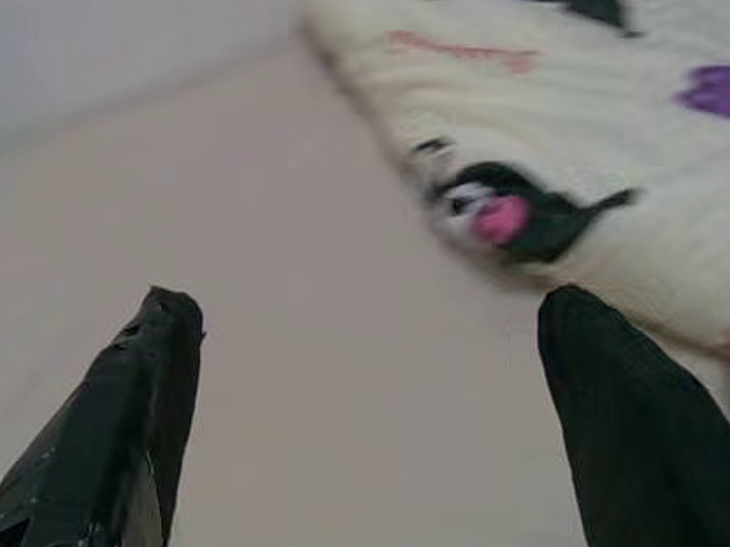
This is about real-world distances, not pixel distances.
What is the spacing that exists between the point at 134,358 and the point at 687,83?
647mm

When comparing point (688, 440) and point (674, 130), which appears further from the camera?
point (674, 130)

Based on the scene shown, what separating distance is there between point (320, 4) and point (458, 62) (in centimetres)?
21.0

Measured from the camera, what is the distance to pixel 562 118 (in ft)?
1.981

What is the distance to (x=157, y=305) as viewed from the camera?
9.7 centimetres

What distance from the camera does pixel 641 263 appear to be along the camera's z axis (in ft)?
1.563

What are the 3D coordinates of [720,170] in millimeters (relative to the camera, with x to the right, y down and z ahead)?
(235, -69, 496)

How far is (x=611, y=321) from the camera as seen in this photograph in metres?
0.099

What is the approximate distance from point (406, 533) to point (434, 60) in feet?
1.419

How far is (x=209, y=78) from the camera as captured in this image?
0.840 metres

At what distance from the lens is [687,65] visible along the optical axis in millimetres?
649

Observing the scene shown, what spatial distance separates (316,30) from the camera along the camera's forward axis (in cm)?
80.0

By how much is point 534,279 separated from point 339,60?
34.3cm

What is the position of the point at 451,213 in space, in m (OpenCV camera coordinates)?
(0.067, -0.047, 0.568)

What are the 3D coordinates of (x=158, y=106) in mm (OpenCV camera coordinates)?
(-241, -196, 812)

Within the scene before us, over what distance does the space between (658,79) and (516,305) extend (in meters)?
0.258

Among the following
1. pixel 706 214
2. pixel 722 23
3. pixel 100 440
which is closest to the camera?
pixel 100 440

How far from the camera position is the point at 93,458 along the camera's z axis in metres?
0.068

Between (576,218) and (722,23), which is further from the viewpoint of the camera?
(722,23)

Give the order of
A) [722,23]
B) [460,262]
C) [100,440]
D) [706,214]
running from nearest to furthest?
[100,440] → [706,214] → [460,262] → [722,23]

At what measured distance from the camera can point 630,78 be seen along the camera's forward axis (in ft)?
2.120

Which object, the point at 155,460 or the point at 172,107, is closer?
the point at 155,460
